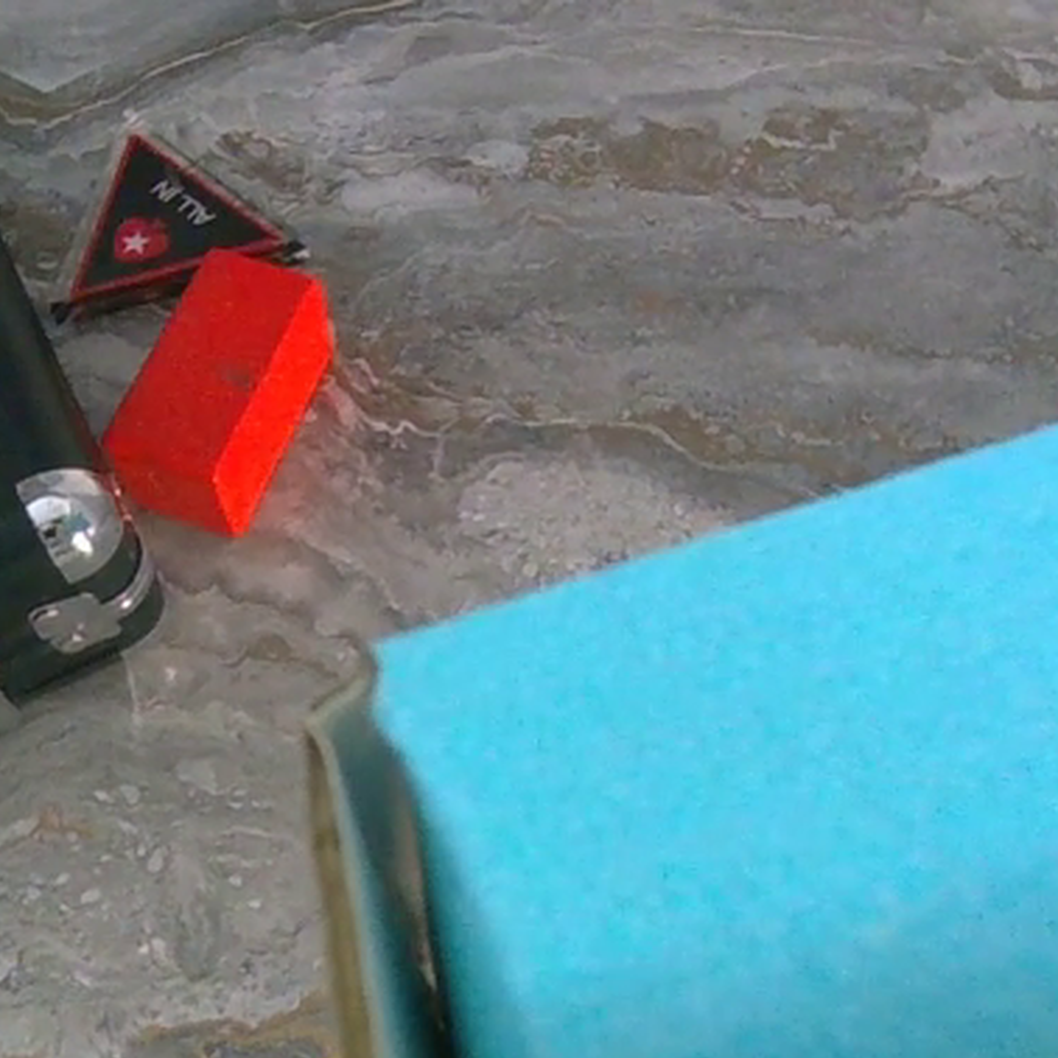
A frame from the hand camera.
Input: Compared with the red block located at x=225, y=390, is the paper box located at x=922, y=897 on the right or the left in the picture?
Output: right
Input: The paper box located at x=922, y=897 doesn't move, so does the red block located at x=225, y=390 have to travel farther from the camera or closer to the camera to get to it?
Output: closer
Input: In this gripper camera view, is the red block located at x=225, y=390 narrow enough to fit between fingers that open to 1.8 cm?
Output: no
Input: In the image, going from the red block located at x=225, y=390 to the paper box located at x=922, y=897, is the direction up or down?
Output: down
